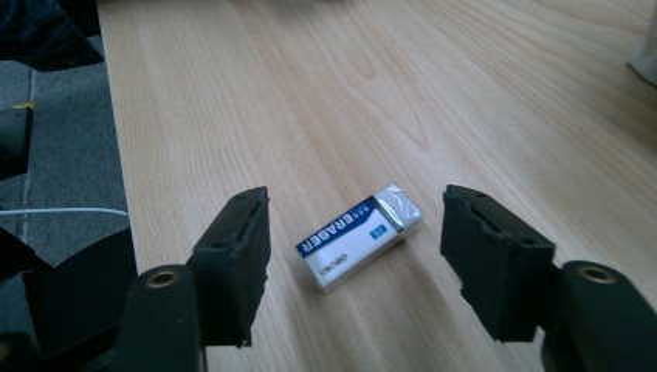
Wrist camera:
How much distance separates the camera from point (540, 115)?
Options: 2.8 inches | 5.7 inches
5.7 inches
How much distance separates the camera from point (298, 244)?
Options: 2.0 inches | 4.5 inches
4.5 inches
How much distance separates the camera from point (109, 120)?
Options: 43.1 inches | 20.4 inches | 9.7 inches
43.1 inches
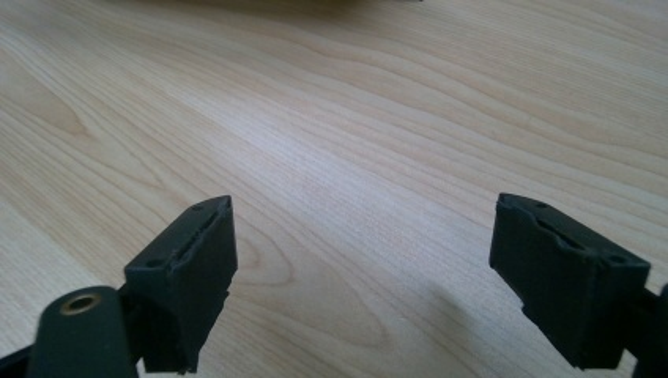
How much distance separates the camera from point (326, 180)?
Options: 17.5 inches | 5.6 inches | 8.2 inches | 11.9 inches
5.6 inches
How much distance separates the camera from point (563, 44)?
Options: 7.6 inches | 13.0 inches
7.6 inches
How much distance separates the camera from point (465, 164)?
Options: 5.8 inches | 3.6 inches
5.8 inches
